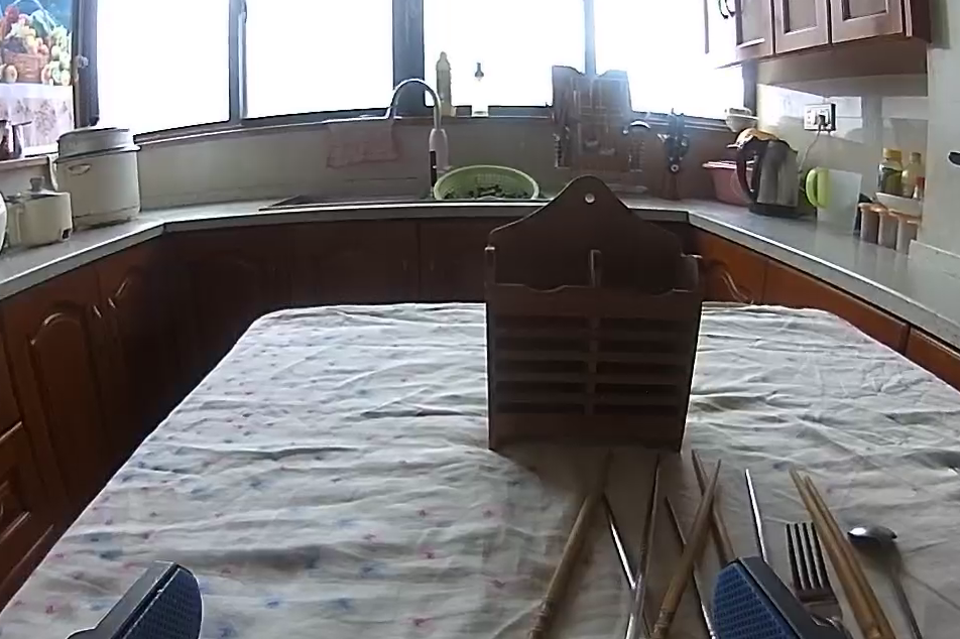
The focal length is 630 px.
**Question:** how wide the wooden holder box is?
**Answer:** Around 144 mm, I'd say.

**Question:** Report the depth value at the spoon at x=872, y=538.
**Answer:** The camera is 301 mm from the spoon at x=872, y=538.

